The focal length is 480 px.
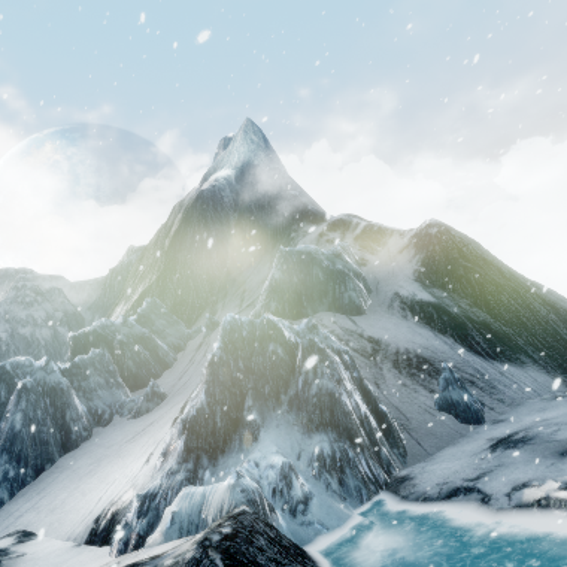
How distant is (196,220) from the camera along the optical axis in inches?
1704

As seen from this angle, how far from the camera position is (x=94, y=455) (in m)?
20.5

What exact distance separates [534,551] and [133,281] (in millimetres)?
38706

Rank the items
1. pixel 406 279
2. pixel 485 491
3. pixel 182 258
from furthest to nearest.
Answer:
pixel 182 258
pixel 406 279
pixel 485 491

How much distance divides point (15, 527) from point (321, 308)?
47.5 feet

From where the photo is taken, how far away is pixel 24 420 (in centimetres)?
2174

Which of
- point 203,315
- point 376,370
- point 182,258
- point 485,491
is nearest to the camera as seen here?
point 485,491

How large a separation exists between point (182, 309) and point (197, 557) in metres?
30.6

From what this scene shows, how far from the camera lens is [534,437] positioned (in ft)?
37.9

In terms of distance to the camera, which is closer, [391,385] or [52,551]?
[52,551]

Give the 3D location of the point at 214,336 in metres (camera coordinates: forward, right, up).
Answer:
(31.37, -4.38, -3.37)

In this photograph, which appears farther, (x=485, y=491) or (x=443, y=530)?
(x=485, y=491)

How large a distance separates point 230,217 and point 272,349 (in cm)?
2857

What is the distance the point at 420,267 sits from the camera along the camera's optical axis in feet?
84.9

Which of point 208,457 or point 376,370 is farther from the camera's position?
point 376,370

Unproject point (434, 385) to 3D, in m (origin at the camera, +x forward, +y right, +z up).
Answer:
(17.80, 5.68, -3.80)

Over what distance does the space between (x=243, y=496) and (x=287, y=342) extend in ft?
24.8

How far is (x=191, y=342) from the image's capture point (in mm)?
32761

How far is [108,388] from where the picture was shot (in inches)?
1063

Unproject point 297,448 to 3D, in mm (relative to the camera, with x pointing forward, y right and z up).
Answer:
(13331, 424, -4463)

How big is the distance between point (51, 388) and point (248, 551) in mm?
19851

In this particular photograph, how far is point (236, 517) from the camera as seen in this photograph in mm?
8125

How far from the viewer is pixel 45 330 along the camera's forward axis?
6756 cm
